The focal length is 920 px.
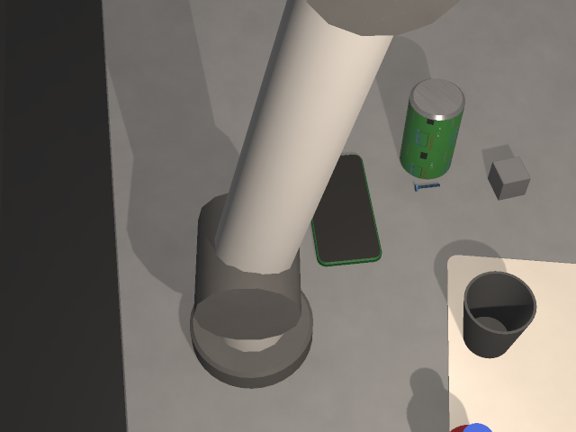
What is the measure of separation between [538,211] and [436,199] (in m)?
0.127

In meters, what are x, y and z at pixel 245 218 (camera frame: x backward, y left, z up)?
(-0.803, 0.037, -0.002)

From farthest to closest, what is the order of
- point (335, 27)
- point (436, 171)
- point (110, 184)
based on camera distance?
point (110, 184) → point (436, 171) → point (335, 27)

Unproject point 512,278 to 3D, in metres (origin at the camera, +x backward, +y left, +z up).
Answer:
(-0.994, -0.242, -0.068)

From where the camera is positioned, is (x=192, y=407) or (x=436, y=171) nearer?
(x=192, y=407)

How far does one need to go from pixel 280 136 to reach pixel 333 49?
4.14 inches

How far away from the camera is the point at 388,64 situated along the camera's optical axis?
4.215ft

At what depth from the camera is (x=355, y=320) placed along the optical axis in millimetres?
1053

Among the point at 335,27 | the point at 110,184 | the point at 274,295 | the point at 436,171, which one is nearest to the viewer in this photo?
the point at 335,27

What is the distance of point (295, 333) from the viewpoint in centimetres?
100.4

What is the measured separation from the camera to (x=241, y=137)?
120.9cm

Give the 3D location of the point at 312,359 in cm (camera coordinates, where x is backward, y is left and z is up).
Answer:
(-102.5, -2.8, -16.0)

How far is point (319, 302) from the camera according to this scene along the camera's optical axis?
106.6 centimetres

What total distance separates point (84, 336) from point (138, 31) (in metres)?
0.678

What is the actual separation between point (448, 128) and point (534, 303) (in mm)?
237

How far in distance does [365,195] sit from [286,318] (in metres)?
0.294

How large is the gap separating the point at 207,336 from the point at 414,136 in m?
0.348

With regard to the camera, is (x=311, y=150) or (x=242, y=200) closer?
(x=311, y=150)

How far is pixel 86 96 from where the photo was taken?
2102 mm

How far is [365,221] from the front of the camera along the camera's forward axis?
1.122 m

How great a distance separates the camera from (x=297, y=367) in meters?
1.010

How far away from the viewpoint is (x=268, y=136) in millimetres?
716

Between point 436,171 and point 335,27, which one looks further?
point 436,171
